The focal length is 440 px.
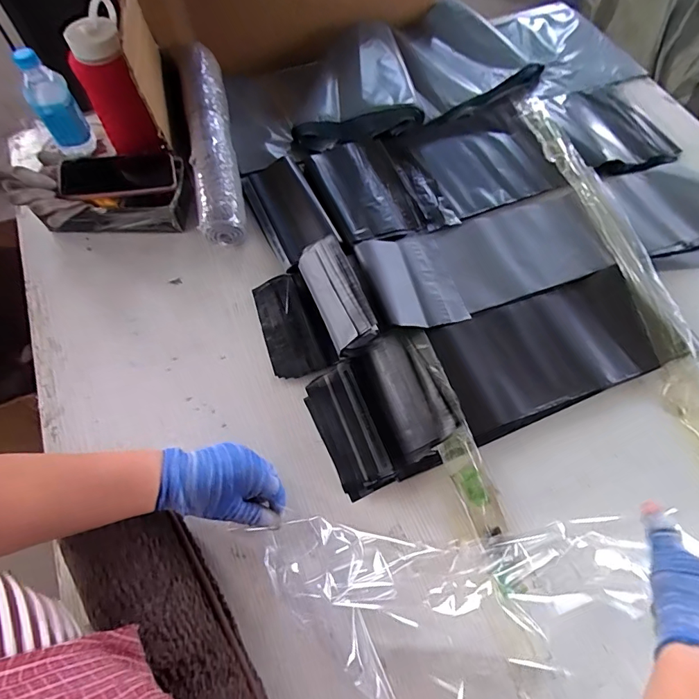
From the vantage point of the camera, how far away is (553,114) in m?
0.696

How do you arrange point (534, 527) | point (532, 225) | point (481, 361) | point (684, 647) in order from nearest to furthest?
1. point (684, 647)
2. point (534, 527)
3. point (481, 361)
4. point (532, 225)

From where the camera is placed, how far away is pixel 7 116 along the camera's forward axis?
815 mm

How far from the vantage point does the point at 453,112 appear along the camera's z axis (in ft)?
2.165

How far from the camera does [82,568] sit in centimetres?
39.0

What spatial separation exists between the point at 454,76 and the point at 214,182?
1.334 feet

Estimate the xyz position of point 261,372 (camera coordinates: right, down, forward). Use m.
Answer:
(-0.108, 0.028, 0.537)

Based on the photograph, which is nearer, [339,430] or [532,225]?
[339,430]

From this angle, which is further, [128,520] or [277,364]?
[277,364]

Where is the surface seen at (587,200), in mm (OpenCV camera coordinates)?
(341, -213, 629)

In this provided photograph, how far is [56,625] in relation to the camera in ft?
0.951

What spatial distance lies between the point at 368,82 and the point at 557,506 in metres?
0.591

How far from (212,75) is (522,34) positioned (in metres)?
0.548

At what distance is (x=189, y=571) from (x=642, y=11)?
200.5 cm

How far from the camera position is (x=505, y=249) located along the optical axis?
59.3cm

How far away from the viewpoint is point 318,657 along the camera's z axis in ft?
1.399

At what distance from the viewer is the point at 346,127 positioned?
1.985 ft

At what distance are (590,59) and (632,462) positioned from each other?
2.211ft

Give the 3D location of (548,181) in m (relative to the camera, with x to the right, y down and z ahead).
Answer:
(0.291, -0.247, 0.644)

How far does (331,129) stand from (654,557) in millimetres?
602

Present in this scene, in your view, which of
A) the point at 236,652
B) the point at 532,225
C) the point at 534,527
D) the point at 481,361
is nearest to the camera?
the point at 236,652

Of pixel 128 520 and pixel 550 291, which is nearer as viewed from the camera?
pixel 128 520

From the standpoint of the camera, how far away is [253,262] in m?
0.576
